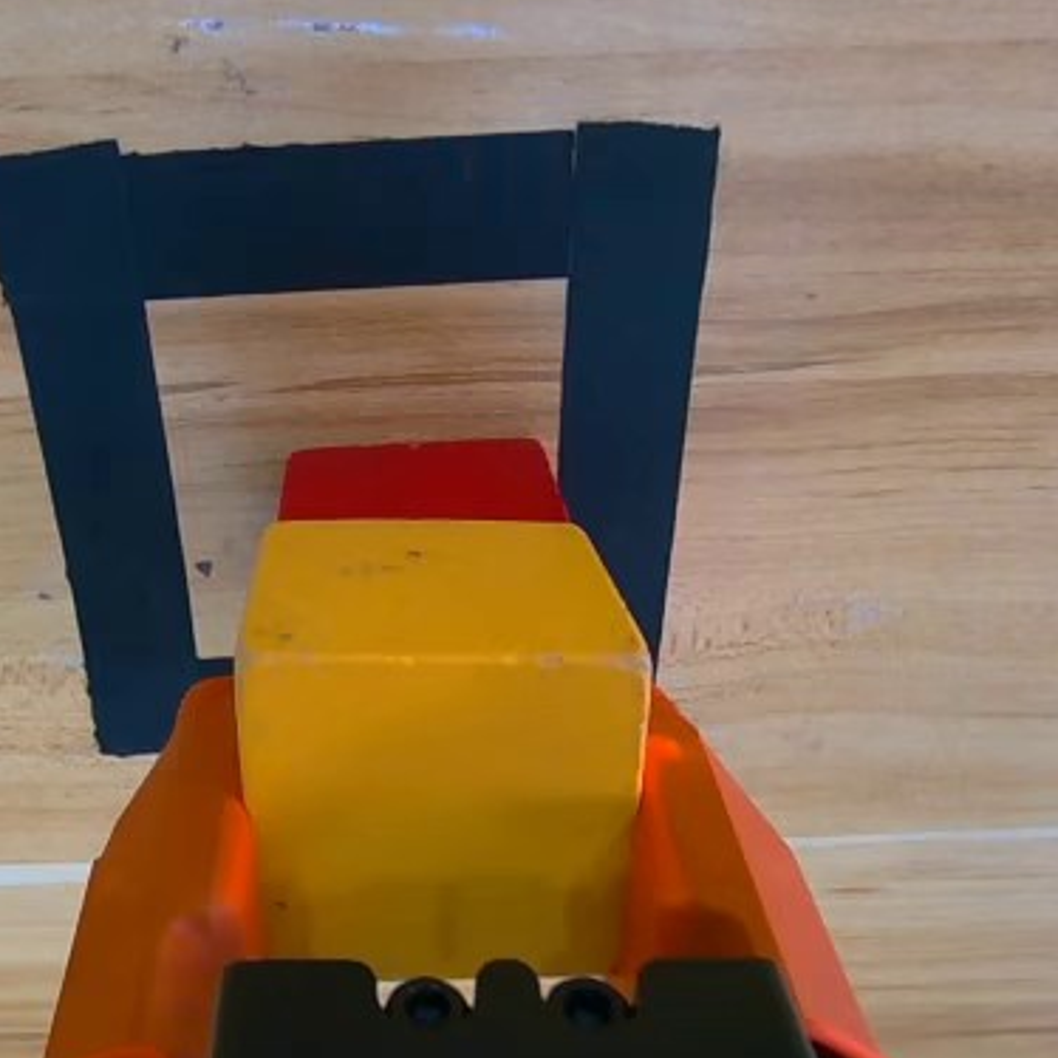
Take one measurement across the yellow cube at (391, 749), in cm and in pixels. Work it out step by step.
Actual span ≈ 4.2 cm
Endpoints: (241, 749), (643, 749)
Span in pixels = 643 − 241 = 402 px
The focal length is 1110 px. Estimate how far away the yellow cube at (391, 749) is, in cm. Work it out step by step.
Distance = focal length × actual span / span in pixels = 1110 × 4.2 / 402 = 11.6 cm
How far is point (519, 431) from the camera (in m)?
0.175
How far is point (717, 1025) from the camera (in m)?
0.077
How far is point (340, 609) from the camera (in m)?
0.118
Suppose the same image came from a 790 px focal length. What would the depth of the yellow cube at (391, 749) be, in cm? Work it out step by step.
Distance = focal length × actual span / span in pixels = 790 × 4.2 / 402 = 8.3 cm
